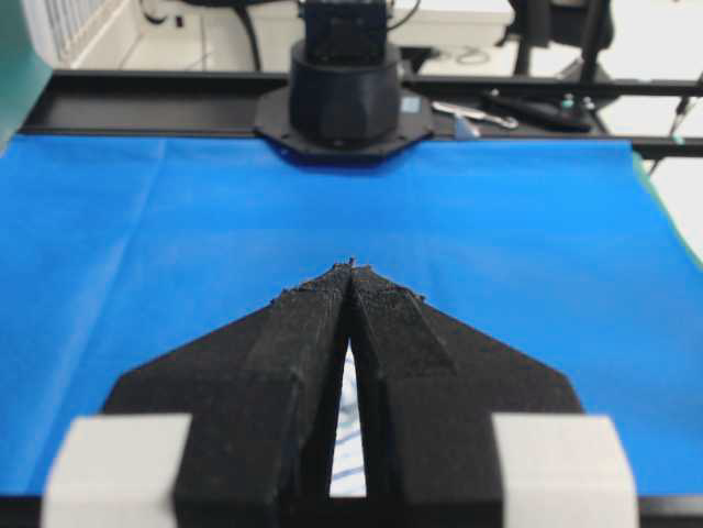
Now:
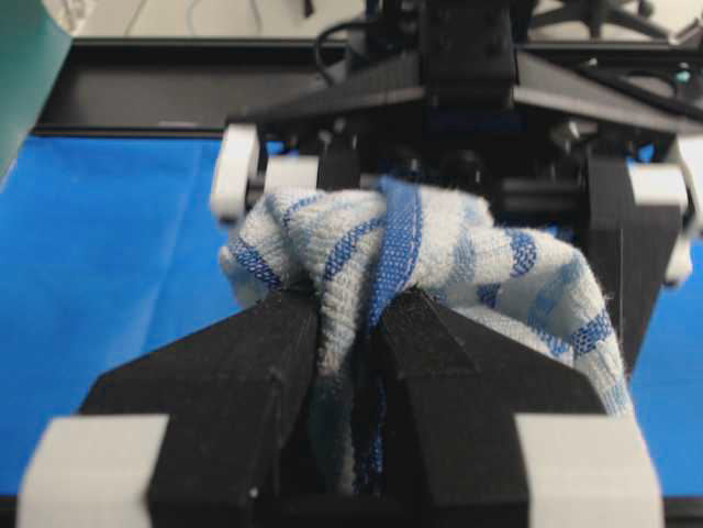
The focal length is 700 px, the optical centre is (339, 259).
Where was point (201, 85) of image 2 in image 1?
[166, 104]
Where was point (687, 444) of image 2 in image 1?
[557, 329]
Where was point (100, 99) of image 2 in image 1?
[77, 112]
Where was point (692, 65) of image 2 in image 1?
[575, 95]
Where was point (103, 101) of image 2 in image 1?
[80, 114]
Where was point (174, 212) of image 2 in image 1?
[142, 187]
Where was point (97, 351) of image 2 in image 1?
[75, 277]
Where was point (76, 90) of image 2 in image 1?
[55, 106]
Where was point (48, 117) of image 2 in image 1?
[32, 123]
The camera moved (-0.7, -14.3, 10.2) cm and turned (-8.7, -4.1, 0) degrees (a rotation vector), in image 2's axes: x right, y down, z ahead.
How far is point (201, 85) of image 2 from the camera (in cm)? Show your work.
Same point in image 1: (166, 104)
Lens distortion: small
Without the rotation = (166, 104) rotated by (8.7, 4.1, 0) degrees = (212, -9)
Parallax in y = -9 - 85 = -94 px
Pixels from centre = -9 - 259 = -268 px
Depth = (focal length × move down - pixels from centre × move ahead) / parallax = (700 × (-14.3) - (-268) × 10.2) / (-94) = (-10010 - (-2733.6)) / (-94) = -7276.4 / (-94) = 77.4 cm
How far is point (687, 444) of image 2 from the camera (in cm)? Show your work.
Same point in image 1: (557, 329)
Lens distortion: small
Without the rotation = (557, 329) rotated by (8.7, 4.1, 0) degrees = (612, 223)
Parallax in y = 223 - 444 = -221 px
Pixels from centre = 223 - 259 = -36 px
Depth = (focal length × move down - pixels from centre × move ahead) / parallax = (700 × (-14.3) - (-36) × 10.2) / (-221) = (-10010 - (-367.2)) / (-221) = -9642.8 / (-221) = 43.6 cm
